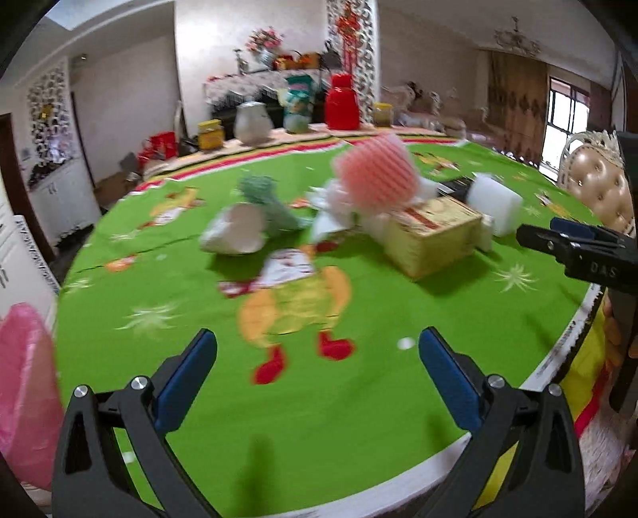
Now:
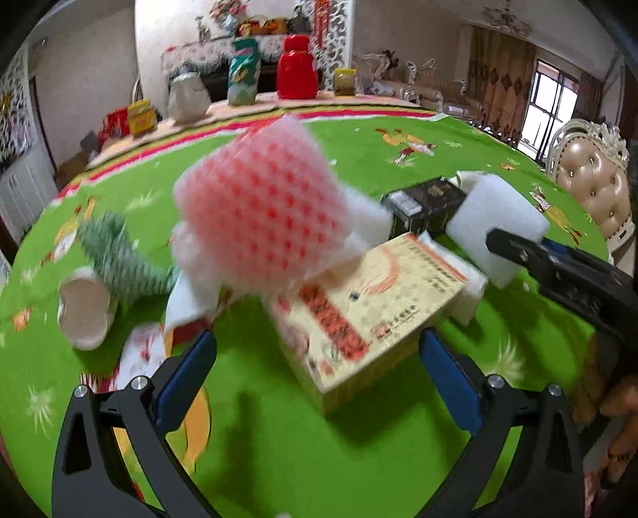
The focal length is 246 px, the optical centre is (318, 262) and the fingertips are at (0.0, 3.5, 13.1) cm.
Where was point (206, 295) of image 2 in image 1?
[346, 220]
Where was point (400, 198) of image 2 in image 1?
[440, 184]
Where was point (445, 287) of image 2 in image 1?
[470, 214]
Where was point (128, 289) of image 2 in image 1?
[278, 221]
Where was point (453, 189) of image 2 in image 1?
[470, 182]
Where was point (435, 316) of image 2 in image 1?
[468, 223]
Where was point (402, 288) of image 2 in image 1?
[450, 212]
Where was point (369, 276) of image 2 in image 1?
[434, 207]
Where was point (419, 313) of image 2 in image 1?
[460, 220]
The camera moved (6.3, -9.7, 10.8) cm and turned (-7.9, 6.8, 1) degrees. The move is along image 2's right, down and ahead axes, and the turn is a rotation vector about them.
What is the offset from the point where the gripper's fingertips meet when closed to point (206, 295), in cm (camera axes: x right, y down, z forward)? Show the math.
Same point in image 1: (346, 220)
Lens distortion: small
Corrected for the turn = (346, 220) rotated by (7.9, -6.8, -1) degrees = (316, 184)
Parallax in y = 184 − 295 = -111 px
Pixels from centre = 184 − 262 = -78 px
Depth = (focal length × move down − pixels from centre × move ahead) / parallax = (246 × (-9.7) − (-78) × 10.8) / (-111) = (-2386.2 − (-842.4)) / (-111) = -1543.8 / (-111) = 13.9 cm
Right of the camera ≈ -6.9 cm
Down from the camera ≈ 2.1 cm
Offset = (right, down, depth) − fingertips = (-6.9, 2.1, 13.9) − (0.0, 3.5, 13.1) = (-6.9, -1.4, 0.8) cm
Between the fingers? no
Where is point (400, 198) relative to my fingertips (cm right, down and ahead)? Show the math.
Same point in image 1: (440, 184)
Lens distortion: too large to triangulate
Depth ≈ 19.4 cm
Right of the camera ≈ 6.9 cm
Down from the camera ≈ -5.4 cm
Offset = (right, down, depth) − fingertips = (6.9, -5.4, 19.4) − (0.0, 3.5, 13.1) = (6.9, -8.9, 6.3) cm
Between the fingers? no
